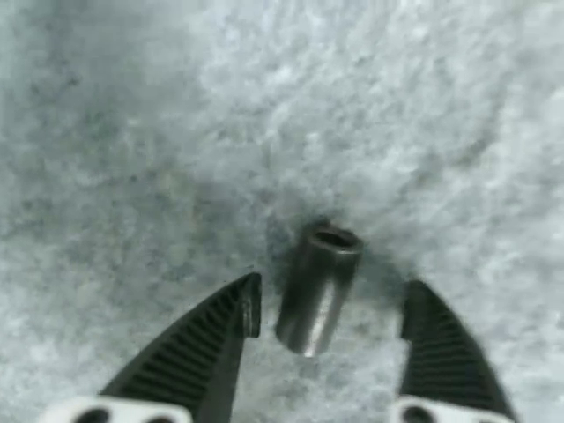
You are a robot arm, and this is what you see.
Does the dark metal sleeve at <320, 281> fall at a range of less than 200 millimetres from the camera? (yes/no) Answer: yes
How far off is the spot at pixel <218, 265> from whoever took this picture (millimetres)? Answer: 126 millimetres
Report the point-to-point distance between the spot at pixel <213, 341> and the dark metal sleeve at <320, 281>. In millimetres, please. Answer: 32 millimetres
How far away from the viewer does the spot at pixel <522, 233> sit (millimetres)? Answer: 112 millimetres
